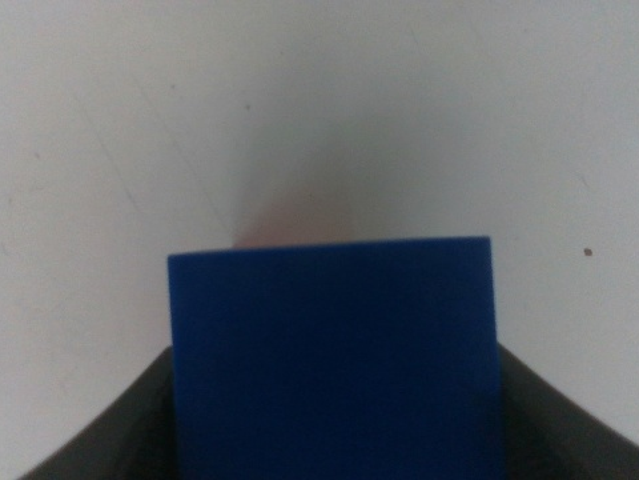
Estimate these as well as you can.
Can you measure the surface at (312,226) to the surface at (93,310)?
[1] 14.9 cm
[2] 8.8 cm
[2]
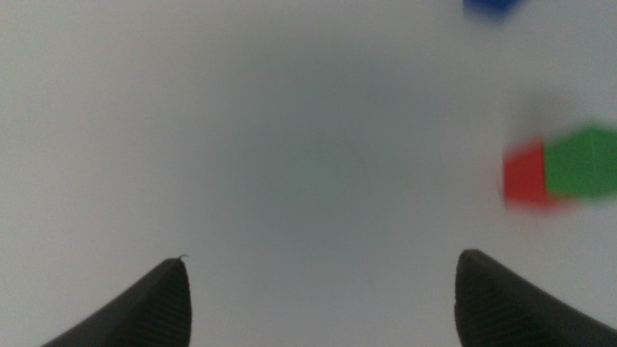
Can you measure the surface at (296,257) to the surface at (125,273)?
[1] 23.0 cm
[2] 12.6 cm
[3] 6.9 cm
[2]
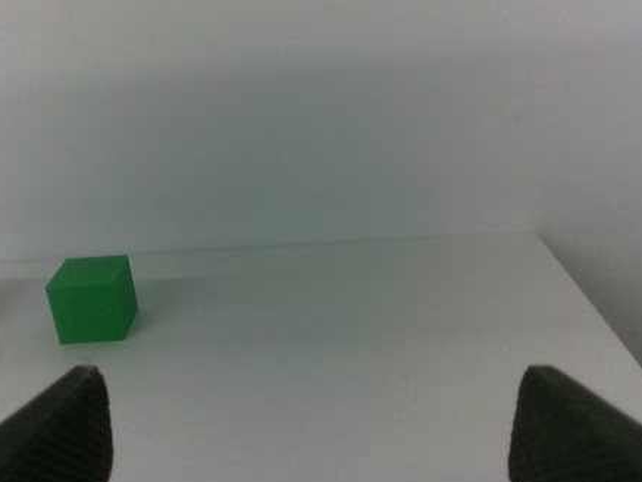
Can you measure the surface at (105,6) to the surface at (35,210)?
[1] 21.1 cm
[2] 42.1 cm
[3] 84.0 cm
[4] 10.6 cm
[1]
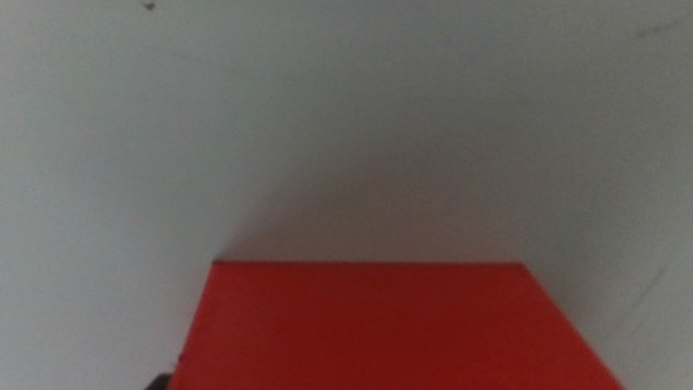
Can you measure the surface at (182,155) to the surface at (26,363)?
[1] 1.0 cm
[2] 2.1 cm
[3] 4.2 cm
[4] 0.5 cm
[3]
